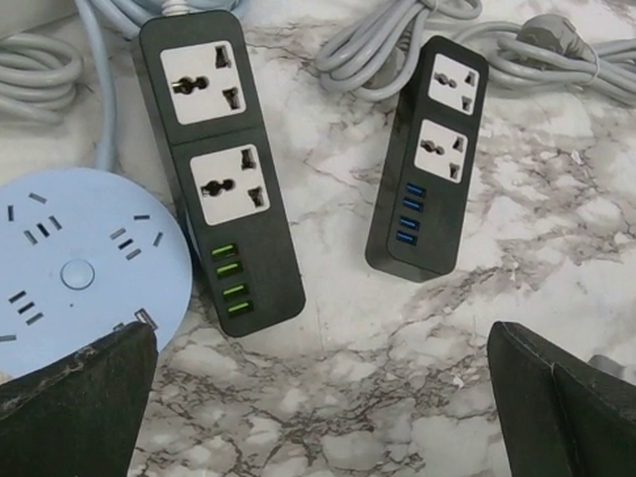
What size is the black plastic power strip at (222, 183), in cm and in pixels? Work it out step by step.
Real span ≈ 15.6 cm
Opposite edges: (181, 16), (259, 329)
Apparent span = √((259 − 181)² + (329 − 16)²) = 323 px
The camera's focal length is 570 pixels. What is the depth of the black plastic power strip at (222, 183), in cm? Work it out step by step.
Distance from the camera = focal length × real span / apparent span = 570 × 15.6 / 323 = 27.5 cm
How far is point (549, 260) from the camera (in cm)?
41.8
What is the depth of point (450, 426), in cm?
36.7
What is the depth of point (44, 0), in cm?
28.5
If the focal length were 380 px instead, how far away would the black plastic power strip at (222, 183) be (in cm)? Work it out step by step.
Distance from the camera = focal length × real span / apparent span = 380 × 15.6 / 323 = 18.4 cm
